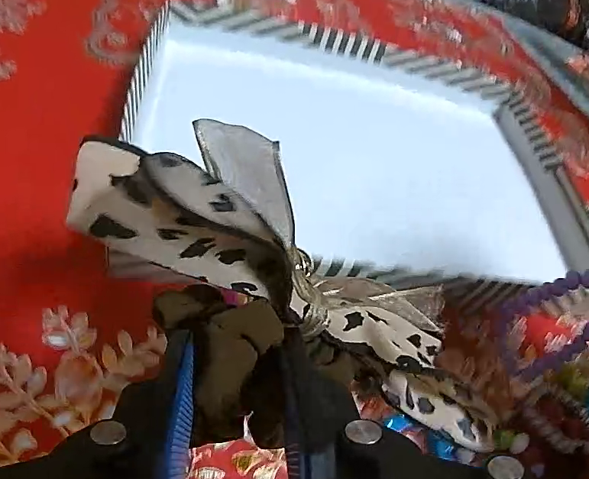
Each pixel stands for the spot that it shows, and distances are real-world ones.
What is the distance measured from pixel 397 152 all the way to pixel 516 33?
1.789ft

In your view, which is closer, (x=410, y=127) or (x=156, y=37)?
(x=156, y=37)

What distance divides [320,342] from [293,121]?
8.74 inches

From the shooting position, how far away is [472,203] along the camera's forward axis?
32.6 cm

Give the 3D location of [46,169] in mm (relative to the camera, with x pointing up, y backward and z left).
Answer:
(39, -235, 138)

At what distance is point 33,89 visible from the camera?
0.271 m

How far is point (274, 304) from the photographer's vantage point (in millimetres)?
126

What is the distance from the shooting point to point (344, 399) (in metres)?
0.092

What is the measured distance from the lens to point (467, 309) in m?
0.257

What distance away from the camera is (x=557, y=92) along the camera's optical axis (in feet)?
1.787

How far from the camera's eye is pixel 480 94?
0.411 meters

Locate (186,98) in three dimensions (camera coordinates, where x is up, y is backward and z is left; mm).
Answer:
(95, -300, 72)

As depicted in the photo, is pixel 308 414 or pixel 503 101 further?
pixel 503 101

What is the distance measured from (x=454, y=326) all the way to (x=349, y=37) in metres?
0.241

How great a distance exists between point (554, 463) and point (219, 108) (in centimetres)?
29.6

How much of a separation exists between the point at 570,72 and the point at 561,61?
0.105ft

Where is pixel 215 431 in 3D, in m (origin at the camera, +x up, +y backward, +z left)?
(-0.048, -0.109, 0.019)

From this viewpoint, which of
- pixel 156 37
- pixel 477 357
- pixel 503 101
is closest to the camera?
pixel 477 357

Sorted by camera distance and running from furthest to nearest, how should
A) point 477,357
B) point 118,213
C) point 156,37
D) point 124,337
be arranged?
point 156,37, point 477,357, point 124,337, point 118,213

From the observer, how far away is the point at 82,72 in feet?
0.967

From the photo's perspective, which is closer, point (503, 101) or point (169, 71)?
point (169, 71)

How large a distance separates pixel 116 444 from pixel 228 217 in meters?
0.067

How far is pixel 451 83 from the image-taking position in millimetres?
405
